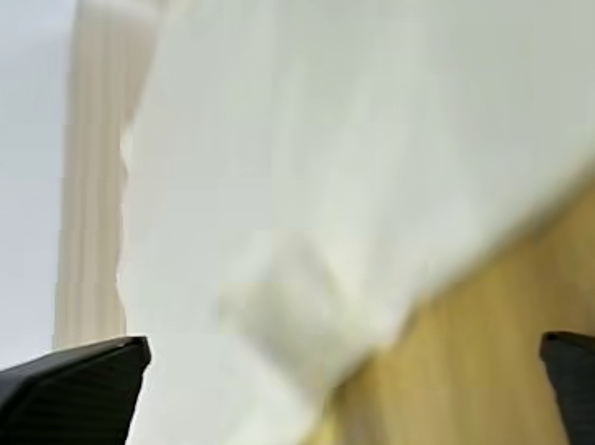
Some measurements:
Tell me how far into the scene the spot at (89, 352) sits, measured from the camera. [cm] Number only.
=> 8.2
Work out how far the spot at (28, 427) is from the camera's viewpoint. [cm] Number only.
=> 6.3
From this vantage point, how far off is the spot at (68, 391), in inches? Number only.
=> 2.8
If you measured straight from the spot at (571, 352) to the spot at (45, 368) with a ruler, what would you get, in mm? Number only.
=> 78
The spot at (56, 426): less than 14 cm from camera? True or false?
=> True
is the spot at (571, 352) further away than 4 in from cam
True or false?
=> False
